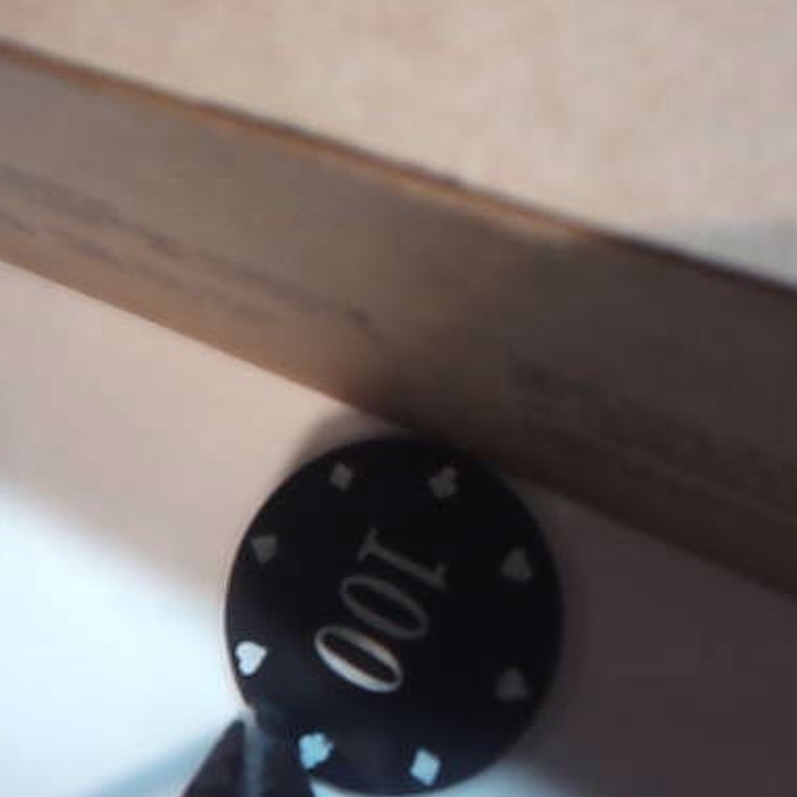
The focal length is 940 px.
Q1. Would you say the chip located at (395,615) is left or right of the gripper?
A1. Right

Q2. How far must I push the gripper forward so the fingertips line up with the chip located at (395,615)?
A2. Approximately 1.0 centimetres

